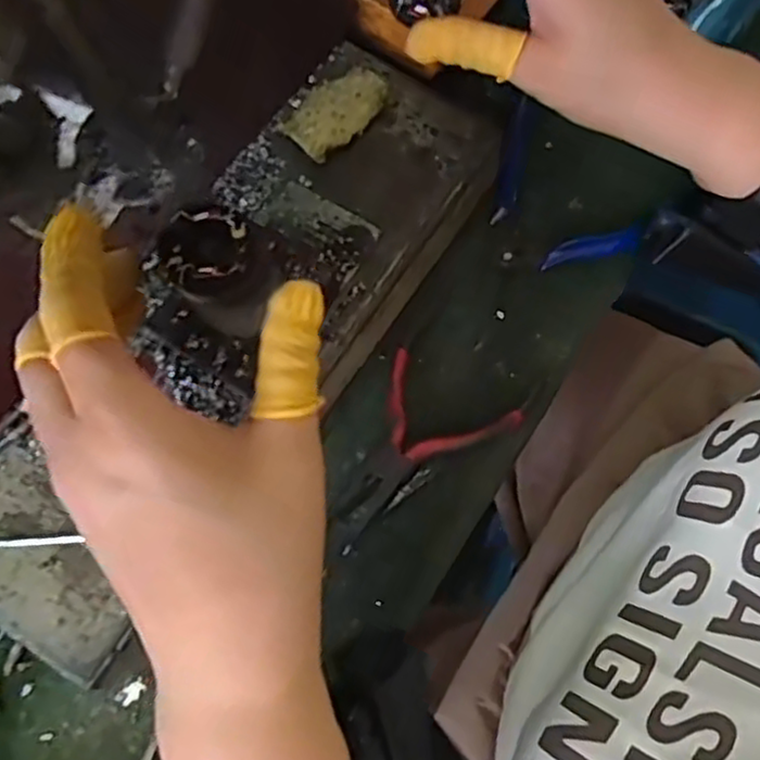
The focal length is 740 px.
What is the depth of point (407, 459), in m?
0.347
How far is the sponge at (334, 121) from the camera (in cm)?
34.9
